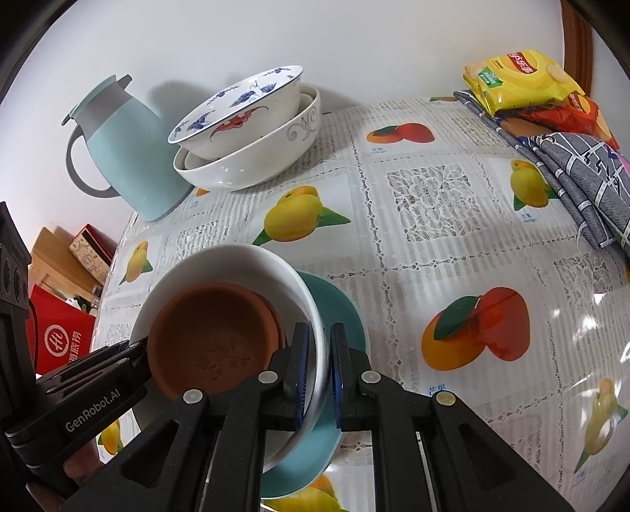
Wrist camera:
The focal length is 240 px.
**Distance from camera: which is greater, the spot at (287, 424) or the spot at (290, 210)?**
The spot at (290, 210).

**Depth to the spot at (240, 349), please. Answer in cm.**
12.0 centimetres.

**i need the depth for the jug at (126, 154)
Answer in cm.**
21.9 centimetres.

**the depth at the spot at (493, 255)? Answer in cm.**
15.2 centimetres.

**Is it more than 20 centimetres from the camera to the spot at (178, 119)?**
Yes.

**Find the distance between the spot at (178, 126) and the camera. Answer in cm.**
23.9 centimetres.

